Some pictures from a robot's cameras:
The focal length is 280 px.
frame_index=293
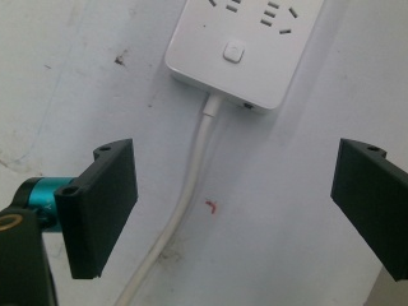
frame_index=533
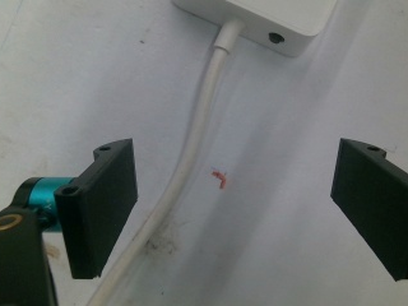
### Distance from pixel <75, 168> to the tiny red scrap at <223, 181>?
3.5 inches.

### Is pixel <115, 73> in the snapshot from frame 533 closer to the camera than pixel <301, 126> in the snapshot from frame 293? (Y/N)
Y.

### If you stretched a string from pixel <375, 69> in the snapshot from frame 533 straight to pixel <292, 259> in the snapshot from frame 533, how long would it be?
4.9 inches.

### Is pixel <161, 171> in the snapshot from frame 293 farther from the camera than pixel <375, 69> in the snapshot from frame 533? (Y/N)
Y.

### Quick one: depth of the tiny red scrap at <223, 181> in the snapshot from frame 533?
6.5 inches.

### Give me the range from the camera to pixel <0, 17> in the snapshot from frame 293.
8.9 inches.

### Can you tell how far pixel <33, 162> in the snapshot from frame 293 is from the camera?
9.0 inches.

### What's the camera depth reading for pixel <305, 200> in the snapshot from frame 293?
8.6 inches.

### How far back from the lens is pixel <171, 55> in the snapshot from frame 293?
7.5 inches.

